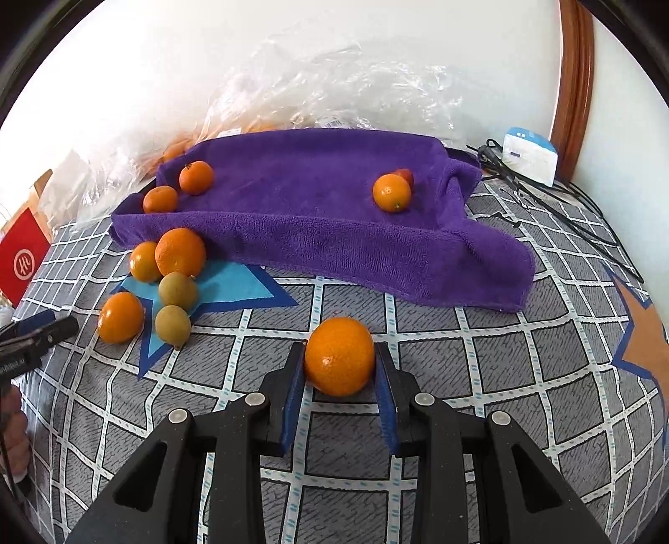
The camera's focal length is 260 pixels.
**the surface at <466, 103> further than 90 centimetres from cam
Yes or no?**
No.

